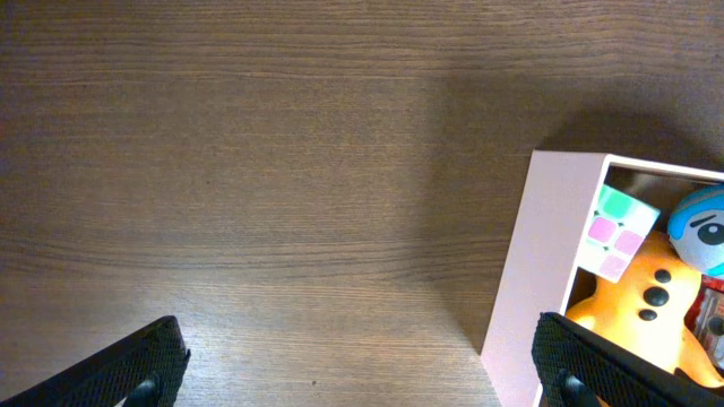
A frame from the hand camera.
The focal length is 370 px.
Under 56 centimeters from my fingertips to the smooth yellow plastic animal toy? yes
